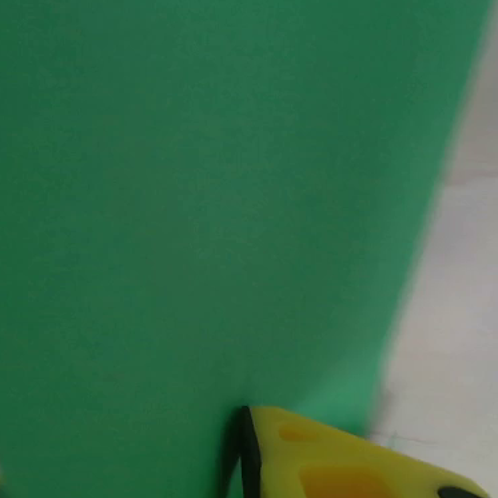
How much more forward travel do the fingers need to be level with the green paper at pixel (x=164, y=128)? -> About 7 millimeters, forward only.
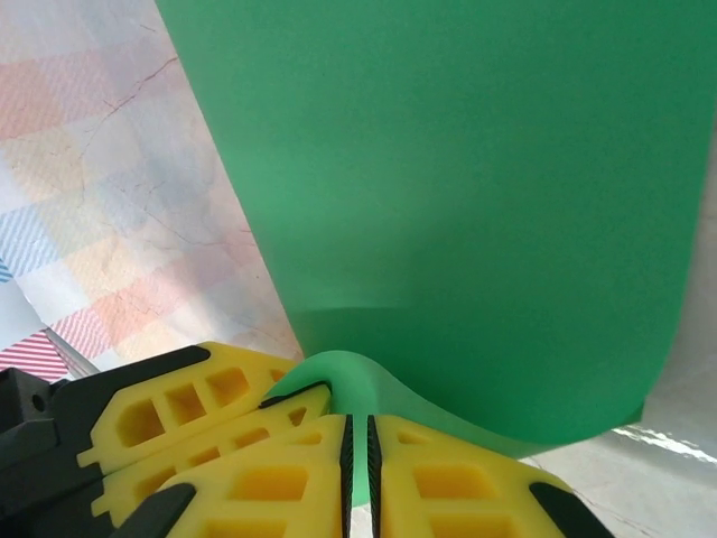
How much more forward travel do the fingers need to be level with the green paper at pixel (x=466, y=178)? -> About 5 millimeters, forward only.
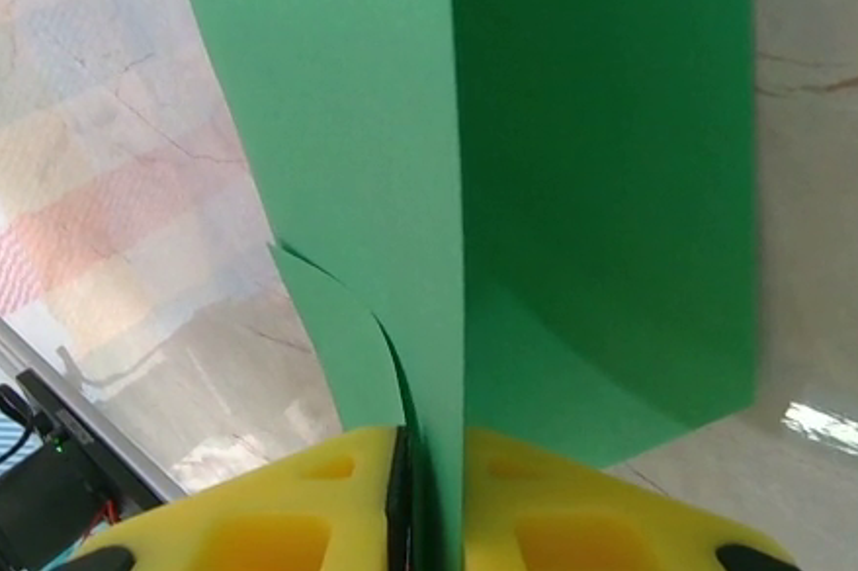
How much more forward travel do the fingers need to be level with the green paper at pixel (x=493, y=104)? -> About 5 millimeters, forward only.
